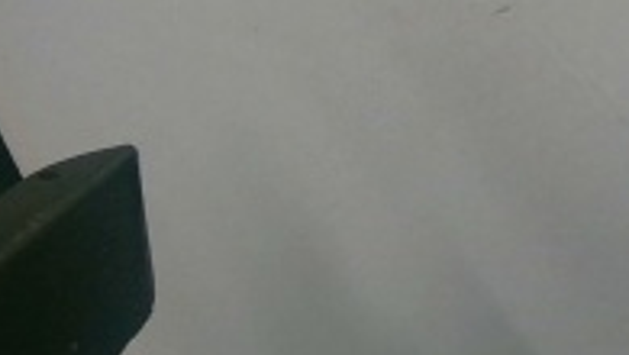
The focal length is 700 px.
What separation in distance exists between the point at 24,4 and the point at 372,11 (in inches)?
3.54

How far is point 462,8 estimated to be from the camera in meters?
0.176

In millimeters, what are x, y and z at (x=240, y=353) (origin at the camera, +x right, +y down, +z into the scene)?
(-14, 36, 150)

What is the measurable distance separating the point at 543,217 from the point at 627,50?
0.051 meters

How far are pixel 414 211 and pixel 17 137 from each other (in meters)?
0.095

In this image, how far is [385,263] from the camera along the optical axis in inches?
6.04

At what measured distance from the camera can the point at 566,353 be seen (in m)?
0.141

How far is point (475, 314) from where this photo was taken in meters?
0.147

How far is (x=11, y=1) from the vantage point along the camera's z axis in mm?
192

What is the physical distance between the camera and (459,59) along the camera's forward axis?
17.0 cm

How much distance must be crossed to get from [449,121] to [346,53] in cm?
3.2

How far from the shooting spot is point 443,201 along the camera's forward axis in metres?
0.157

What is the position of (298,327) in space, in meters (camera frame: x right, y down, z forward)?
(-0.002, 0.031, 0.151)

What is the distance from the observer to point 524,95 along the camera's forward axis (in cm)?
16.5

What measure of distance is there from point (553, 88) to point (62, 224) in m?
0.124

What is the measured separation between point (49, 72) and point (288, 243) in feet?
0.247

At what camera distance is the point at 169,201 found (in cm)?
16.5

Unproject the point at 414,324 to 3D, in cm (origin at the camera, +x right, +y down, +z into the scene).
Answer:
(2.2, 3.1, 14.8)
